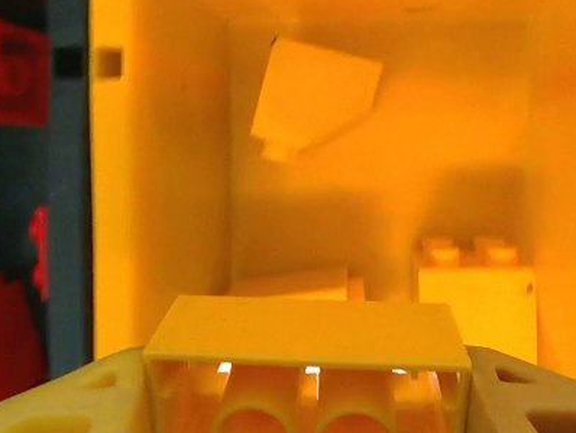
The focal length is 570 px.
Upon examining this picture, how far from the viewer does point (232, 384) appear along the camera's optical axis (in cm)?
8.8

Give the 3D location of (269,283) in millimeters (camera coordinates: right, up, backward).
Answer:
(-6, -22, -190)

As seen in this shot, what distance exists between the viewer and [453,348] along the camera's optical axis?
0.082 metres

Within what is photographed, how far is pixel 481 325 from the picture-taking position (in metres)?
0.159

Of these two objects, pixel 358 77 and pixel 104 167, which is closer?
pixel 104 167

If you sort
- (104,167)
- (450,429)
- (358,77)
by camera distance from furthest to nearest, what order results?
1. (358,77)
2. (104,167)
3. (450,429)

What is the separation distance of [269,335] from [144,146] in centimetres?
5.8

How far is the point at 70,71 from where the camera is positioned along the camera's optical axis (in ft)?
0.397

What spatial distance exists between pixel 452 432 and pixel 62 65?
0.103 m

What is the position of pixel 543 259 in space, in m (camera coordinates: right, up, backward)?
(0.073, -0.012, -0.163)

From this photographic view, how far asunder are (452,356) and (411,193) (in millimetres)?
113

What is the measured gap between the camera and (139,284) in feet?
0.415

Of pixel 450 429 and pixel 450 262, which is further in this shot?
pixel 450 262

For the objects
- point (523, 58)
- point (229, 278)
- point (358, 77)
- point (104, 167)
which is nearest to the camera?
point (104, 167)

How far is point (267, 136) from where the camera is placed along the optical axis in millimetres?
162

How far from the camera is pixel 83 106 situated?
121 millimetres

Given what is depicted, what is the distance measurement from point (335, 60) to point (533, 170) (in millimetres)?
72

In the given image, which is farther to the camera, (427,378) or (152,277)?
(152,277)

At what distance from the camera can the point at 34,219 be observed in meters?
0.208

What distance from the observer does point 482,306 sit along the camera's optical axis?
0.159 m

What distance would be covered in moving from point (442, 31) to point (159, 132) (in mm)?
101

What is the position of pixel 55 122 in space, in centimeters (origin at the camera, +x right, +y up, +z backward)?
(-5.0, 2.1, -12.3)
